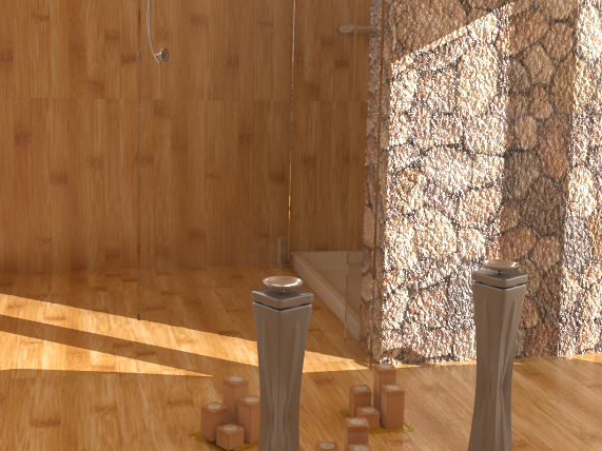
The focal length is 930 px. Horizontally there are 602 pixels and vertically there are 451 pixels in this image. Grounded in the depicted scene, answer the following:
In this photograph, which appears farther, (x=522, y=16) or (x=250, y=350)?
(x=250, y=350)

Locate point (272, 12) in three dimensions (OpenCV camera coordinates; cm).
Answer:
(-11, -79, 341)

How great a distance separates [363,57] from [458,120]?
0.32m

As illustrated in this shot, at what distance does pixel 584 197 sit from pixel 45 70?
1.98 m

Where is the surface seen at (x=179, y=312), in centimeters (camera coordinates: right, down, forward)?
(-40, 28, 308)

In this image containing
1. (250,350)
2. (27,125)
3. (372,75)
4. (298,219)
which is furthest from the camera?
(298,219)

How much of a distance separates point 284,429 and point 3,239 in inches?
86.4

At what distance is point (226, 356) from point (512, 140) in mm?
999

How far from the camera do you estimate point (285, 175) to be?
144 inches

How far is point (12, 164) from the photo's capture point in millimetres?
3467

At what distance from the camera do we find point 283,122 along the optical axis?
11.8 feet

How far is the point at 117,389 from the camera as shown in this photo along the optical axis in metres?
2.40

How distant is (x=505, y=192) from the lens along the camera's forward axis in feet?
8.44

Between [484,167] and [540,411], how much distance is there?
2.16 ft

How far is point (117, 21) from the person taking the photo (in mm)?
3451

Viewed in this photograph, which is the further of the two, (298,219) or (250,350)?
(298,219)

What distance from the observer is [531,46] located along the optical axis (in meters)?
2.51

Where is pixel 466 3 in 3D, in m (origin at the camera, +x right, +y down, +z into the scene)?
(0.44, -0.59, 2.44)

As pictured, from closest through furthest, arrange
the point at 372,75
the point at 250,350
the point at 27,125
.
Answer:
the point at 372,75
the point at 250,350
the point at 27,125

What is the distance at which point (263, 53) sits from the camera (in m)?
3.39

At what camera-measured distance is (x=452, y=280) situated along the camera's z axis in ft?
8.49

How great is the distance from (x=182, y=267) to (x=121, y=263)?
2.09 feet
